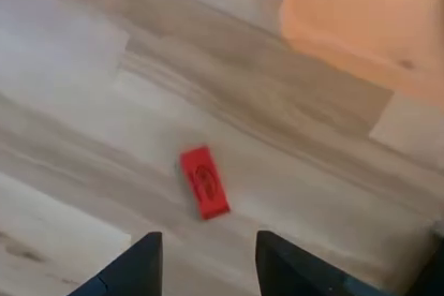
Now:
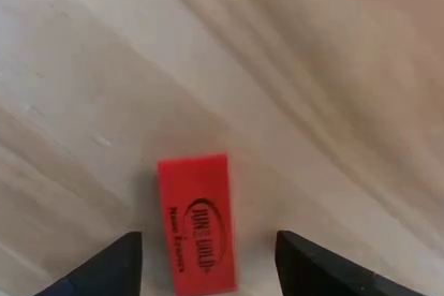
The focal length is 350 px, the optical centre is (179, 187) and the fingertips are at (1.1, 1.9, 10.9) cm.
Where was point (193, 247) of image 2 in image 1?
[203, 189]
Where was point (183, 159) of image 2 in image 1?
[190, 150]
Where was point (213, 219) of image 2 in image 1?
[208, 174]
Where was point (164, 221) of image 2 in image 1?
[187, 179]
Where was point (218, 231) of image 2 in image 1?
[212, 179]
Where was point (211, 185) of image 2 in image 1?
[203, 159]
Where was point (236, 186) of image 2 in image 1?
[217, 160]
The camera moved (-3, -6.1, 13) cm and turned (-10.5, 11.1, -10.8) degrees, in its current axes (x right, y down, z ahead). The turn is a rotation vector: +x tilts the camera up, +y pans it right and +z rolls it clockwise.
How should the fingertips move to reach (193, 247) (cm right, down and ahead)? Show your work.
In image 1: (203, 189)
Lens distortion: small
With the camera's turn undone = (203, 189) rotated by (10.5, -11.1, 10.8) degrees = (140, 122)
Shift in y = 122 - 247 = -125 px
Pixels from centre = 122 - 187 = -65 px
Depth = (focal length * move down - pixels from centre * move ahead) / shift = (350 * (-6.1) - (-65) * 13) / (-125) = (-2135 - (-845)) / (-125) = -1290 / (-125) = 10.3 cm
Right of the camera = (x - centre x) * depth / focal length = (193 - 179) * 10.3 / 350 = 0.4 cm
Down from the camera = (y - centre y) * depth / focal length = (247 - 187) * 10.3 / 350 = 1.8 cm
Offset = (right, down, depth) - fingertips = (0.4, 1.8, 10.3) - (1.1, 1.9, 10.9) = (-0.7, -0.1, -0.6) cm
Is that point where the fingertips would close? yes
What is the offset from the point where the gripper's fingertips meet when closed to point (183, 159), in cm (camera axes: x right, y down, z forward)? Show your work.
In image 1: (190, 150)
Lens distortion: small
With the camera's turn undone = (190, 150) rotated by (10.5, -11.1, 10.8) degrees = (134, 79)
Shift in y = 79 - 159 = -80 px
Pixels from centre = 79 - 187 = -108 px
Depth = (focal length * move down - pixels from centre * move ahead) / shift = (350 * (-6.1) - (-108) * 13) / (-80) = (-2135 - (-1404)) / (-80) = -731 / (-80) = 9.1 cm
Right of the camera = (x - centre x) * depth / focal length = (183 - 179) * 9.1 / 350 = 0.1 cm
Down from the camera = (y - centre y) * depth / focal length = (159 - 187) * 9.1 / 350 = -0.7 cm
Offset = (right, down, depth) - fingertips = (0.1, -0.7, 9.1) - (1.1, 1.9, 10.9) = (-1.0, -2.6, -1.8) cm
Is that point where the fingertips would close? no
